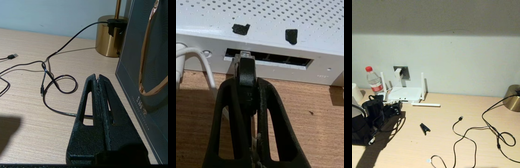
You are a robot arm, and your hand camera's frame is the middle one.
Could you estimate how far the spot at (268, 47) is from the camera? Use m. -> about 0.154 m
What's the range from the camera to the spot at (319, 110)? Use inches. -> about 7.0 in
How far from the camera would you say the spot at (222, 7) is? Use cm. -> about 15.6 cm
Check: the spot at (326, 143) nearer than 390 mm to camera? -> yes
